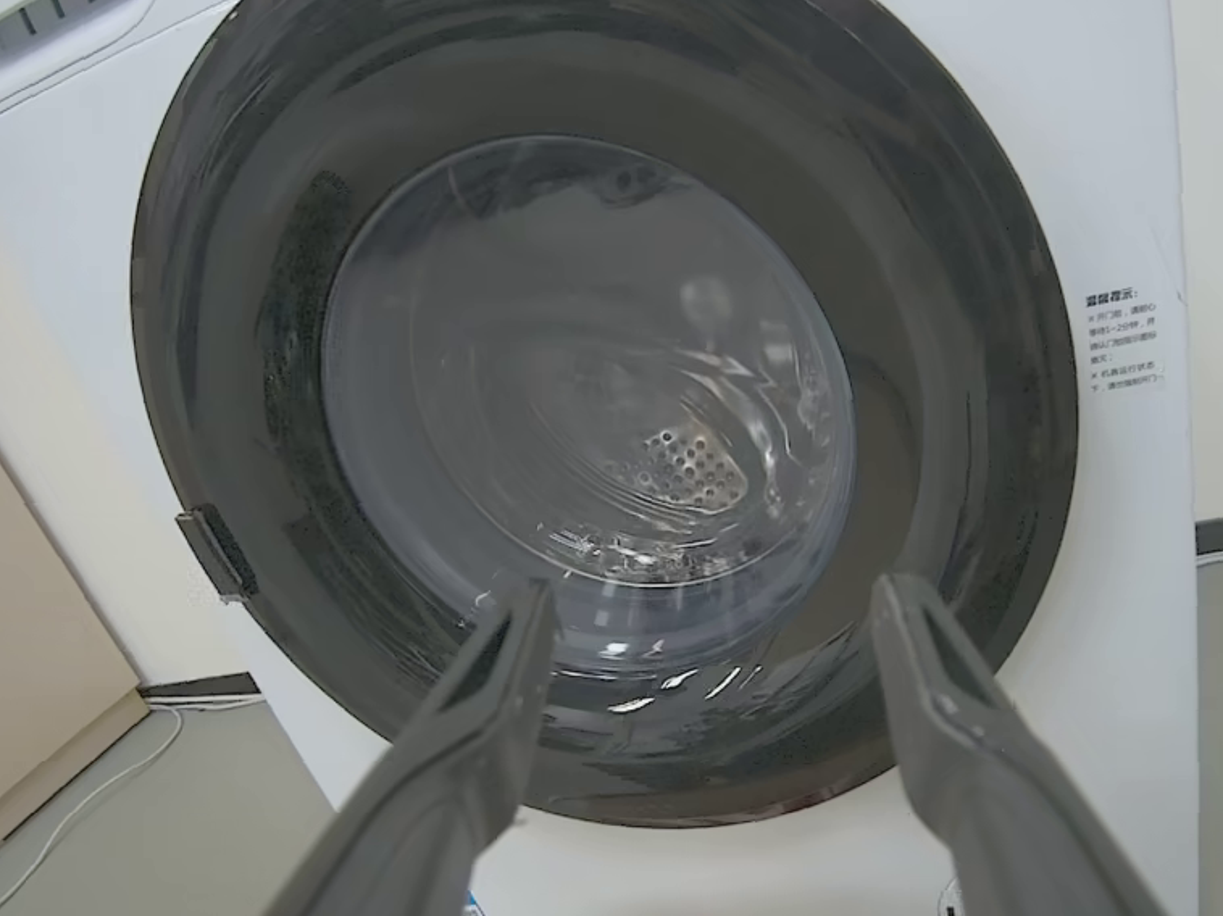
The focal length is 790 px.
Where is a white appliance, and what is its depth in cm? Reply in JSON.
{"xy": [549, 66], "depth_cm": 32.4}
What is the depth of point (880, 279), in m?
0.336
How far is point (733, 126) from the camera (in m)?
0.322
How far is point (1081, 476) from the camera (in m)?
0.390
